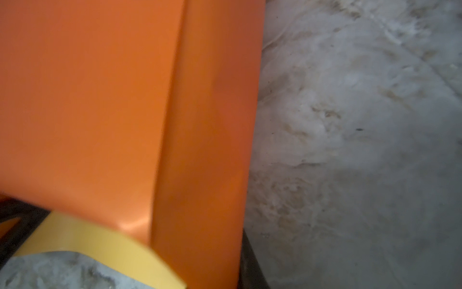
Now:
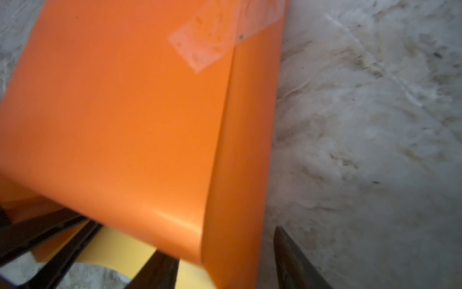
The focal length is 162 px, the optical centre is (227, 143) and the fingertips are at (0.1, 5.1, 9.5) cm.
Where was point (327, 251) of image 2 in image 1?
[315, 207]
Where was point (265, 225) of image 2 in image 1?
[250, 192]
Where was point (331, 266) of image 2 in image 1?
[320, 221]
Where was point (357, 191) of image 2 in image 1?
[341, 141]
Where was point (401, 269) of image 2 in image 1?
[388, 211]
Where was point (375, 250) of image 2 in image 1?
[362, 197]
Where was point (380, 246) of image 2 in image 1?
[366, 192]
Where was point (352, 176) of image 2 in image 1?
[335, 127]
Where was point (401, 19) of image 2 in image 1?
out of view
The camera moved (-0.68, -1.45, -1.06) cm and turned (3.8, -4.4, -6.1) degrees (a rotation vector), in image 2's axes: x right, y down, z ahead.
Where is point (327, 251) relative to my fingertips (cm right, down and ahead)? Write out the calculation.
In image 1: (315, 207)
Lens distortion: small, but non-square pixels can throw off triangulation
Depth by eye ≈ 9.5 cm
Right of the camera ≈ 5.8 cm
Down from the camera ≈ 5.9 cm
From the fingertips = (right, down, depth) − fingertips = (5.8, 5.9, 9.5) − (0.1, 5.1, 9.5) = (5.7, 0.8, 0.0) cm
Between the fingers? no
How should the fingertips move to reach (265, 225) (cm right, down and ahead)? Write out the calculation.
In image 1: (250, 192)
Lens distortion: small, but non-square pixels can throw off triangulation
Depth by eye ≈ 10.8 cm
Right of the camera ≈ 2.5 cm
Down from the camera ≈ 5.1 cm
From the fingertips = (right, down, depth) − fingertips = (2.5, 5.1, 10.8) − (0.1, 5.1, 9.5) = (2.4, 0.0, 1.3) cm
Between the fingers? maybe
